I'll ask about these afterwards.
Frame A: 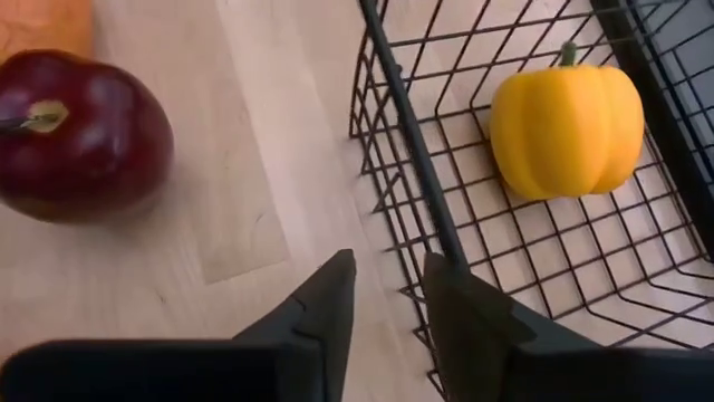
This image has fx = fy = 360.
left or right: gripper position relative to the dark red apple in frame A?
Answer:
Right.
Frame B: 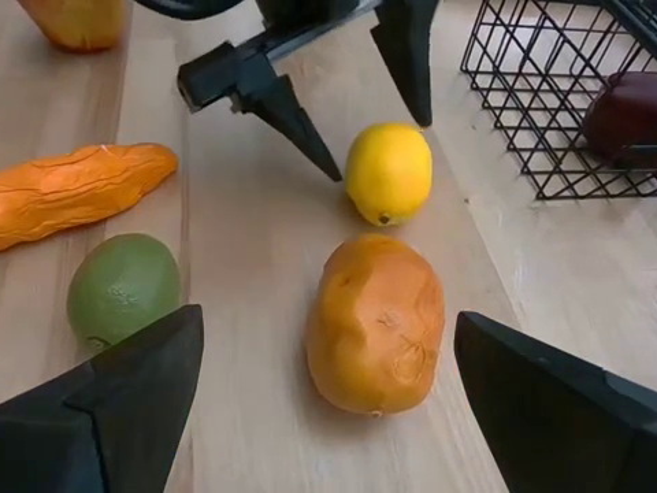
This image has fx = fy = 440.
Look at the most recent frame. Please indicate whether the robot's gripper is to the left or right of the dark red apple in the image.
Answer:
Left.
